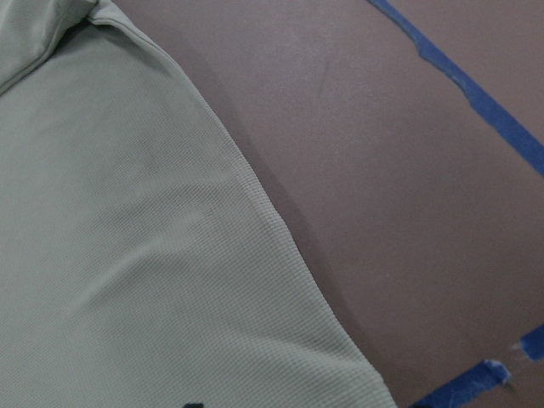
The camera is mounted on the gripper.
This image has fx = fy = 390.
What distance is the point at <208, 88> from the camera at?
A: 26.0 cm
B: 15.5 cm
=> A
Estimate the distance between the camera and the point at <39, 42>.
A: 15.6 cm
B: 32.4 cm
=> B
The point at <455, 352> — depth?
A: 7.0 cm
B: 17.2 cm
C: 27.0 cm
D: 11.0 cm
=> B
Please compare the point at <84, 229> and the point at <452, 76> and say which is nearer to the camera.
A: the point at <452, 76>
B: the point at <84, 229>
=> A
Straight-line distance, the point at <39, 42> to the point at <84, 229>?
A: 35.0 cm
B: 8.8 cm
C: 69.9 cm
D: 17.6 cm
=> D
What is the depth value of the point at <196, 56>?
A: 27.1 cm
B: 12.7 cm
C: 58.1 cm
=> A
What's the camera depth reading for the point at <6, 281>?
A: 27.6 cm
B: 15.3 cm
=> A
